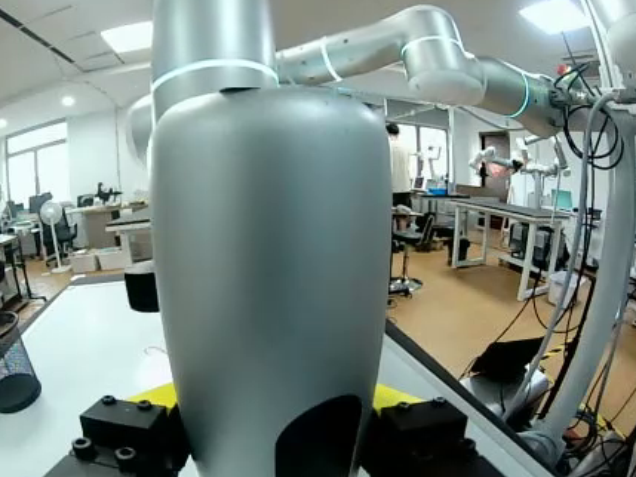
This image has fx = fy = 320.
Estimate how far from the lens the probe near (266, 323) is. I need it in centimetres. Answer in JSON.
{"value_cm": 6.0}
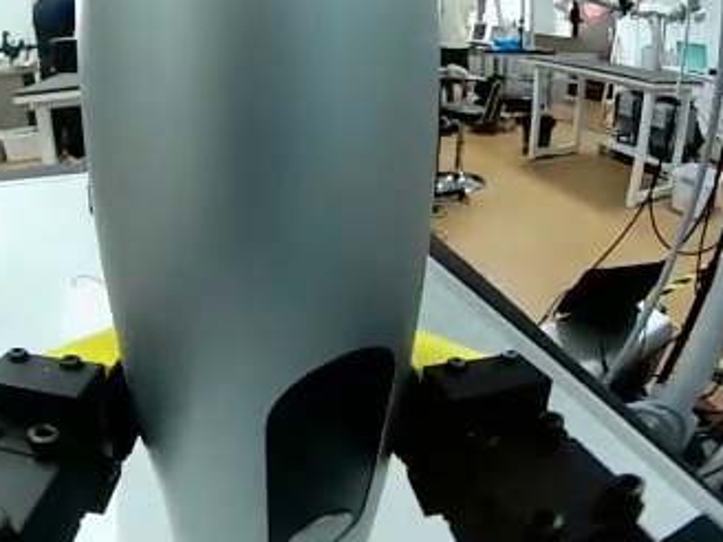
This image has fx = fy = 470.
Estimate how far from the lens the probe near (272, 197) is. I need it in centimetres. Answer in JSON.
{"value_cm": 6.0}
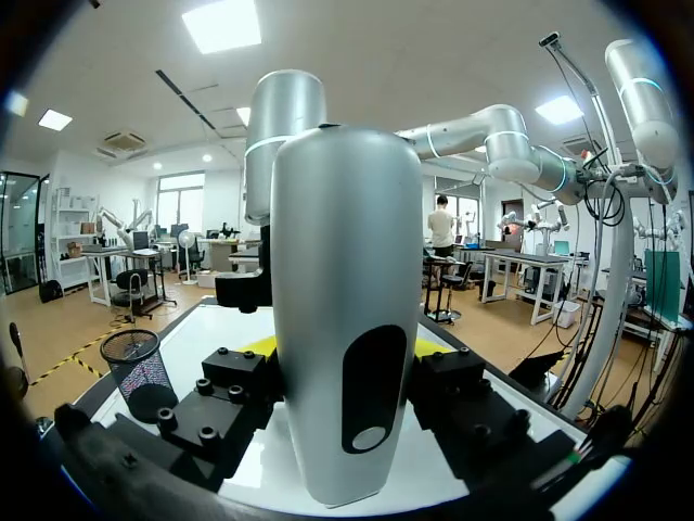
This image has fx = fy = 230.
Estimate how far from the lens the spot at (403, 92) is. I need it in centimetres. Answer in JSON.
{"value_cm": 218.4}
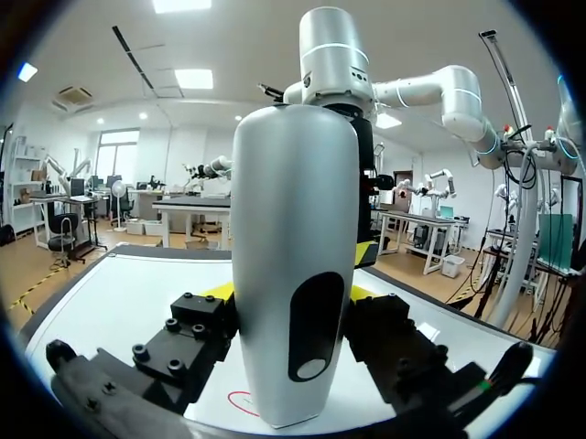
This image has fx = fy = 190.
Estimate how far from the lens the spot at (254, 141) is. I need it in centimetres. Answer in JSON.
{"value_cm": 7.3}
